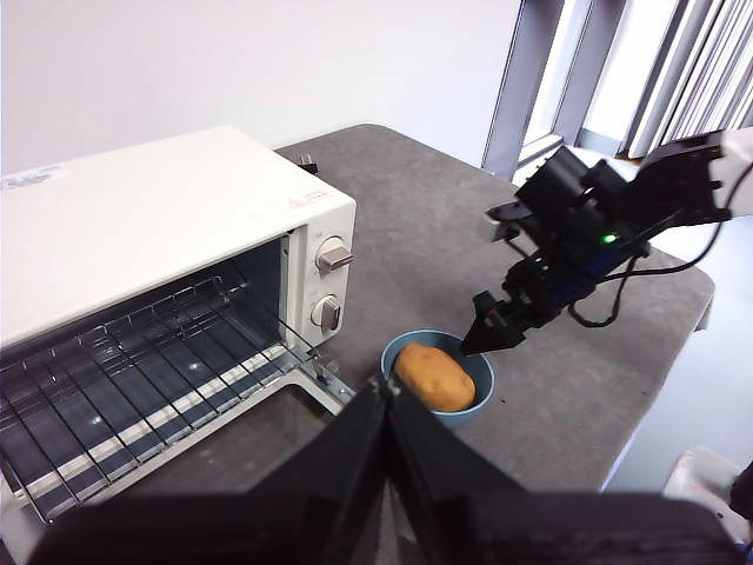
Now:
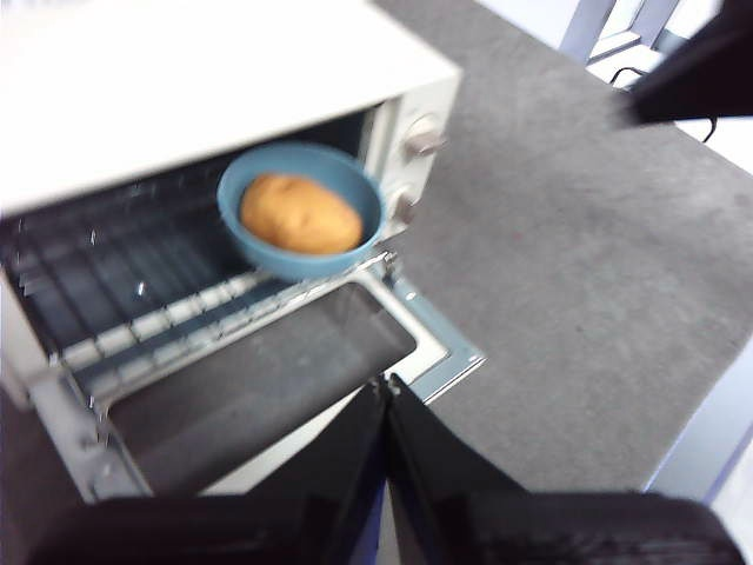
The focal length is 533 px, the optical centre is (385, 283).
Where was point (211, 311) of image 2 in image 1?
[160, 428]
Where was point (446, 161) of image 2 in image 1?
[374, 269]
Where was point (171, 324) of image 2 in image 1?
[124, 443]
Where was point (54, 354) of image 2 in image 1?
[18, 481]
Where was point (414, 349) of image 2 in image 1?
hidden
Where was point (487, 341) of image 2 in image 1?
hidden
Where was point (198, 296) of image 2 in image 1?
[148, 417]
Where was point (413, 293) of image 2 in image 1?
[345, 387]
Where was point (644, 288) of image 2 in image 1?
[559, 357]
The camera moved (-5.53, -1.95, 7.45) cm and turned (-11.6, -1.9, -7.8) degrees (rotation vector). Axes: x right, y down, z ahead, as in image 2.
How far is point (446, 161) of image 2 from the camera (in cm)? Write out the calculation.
In image 1: (374, 269)
Lens distortion: small
Without the rotation = (374, 269) rotated by (11.6, 1.9, 7.8) degrees = (401, 159)
Parallax in x = 401 - 446 = -45 px
Pixels from centre = 401 - 385 = 16 px
Depth = (focal length * move right - pixels from centre * move ahead) / parallax = (533 * (-5.53) - 16 * 7.45) / (-45) = (-2947.49 - 119.2) / (-45) = -3066.69 / (-45) = 68.1 cm
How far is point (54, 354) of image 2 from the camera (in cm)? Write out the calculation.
In image 1: (18, 481)
Lens distortion: small
Without the rotation = (18, 481) rotated by (11.6, 1.9, 7.8) degrees = (43, 317)
Parallax in y = 317 - 354 = -37 px
Pixels from centre = 317 - 283 = 34 px
Depth = (focal length * move down - pixels from centre * move ahead) / parallax = (533 * (-1.95) - 34 * 7.45) / (-37) = (-1039.35 - 253.3) / (-37) = -1292.65 / (-37) = 34.9 cm
